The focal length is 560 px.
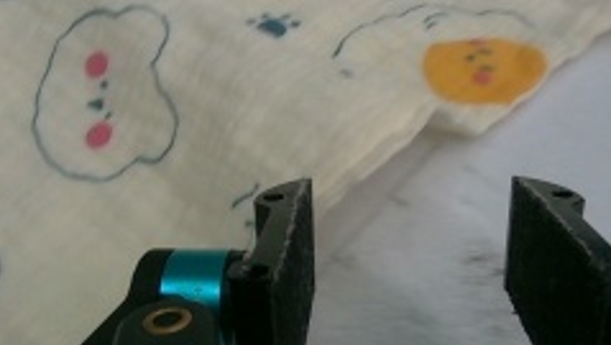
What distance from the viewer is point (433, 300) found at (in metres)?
0.128

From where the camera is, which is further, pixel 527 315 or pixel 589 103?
pixel 589 103

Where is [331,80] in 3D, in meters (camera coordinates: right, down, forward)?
(0.007, -0.025, 0.155)

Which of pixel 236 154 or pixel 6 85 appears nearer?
pixel 236 154

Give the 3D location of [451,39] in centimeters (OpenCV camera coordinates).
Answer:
(4.8, -4.3, 17.9)

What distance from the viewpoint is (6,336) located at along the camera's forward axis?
113 millimetres

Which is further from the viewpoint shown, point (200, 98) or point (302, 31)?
point (302, 31)

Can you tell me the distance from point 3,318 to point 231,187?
54 millimetres

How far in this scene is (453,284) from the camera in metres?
0.130

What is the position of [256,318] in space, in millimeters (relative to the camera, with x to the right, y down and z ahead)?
(-6, 18, 70)

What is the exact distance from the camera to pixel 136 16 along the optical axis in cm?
18.1

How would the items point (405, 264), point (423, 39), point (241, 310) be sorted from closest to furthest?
point (241, 310) < point (405, 264) < point (423, 39)

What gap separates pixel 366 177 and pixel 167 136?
0.180 feet

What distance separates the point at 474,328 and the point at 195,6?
0.423 feet

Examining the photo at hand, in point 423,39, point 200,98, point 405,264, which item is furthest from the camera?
point 423,39

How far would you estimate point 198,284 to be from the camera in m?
0.077

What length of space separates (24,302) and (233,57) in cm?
8.6

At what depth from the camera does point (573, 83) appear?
0.545 feet

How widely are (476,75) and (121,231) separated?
11.0 centimetres

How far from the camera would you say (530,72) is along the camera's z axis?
167mm

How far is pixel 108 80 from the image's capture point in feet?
0.562

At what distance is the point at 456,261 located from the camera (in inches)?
5.26

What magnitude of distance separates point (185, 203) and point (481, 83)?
3.67 inches
